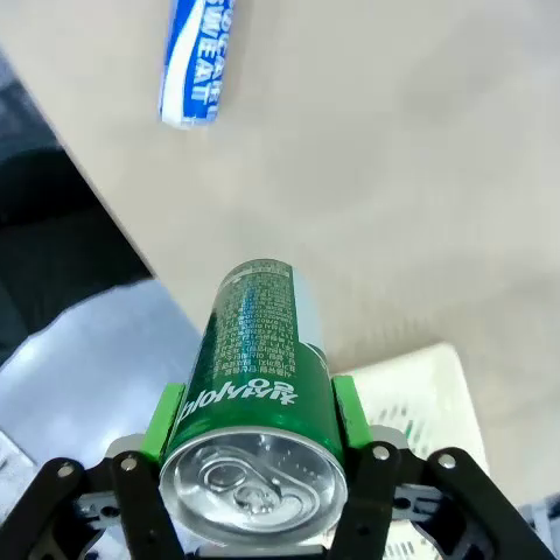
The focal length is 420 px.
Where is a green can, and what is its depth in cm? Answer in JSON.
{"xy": [257, 403], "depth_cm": 10.5}
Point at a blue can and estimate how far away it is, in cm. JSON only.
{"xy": [200, 61], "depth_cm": 30.2}
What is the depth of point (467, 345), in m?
0.416
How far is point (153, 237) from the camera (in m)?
0.440
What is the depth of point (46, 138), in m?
1.277
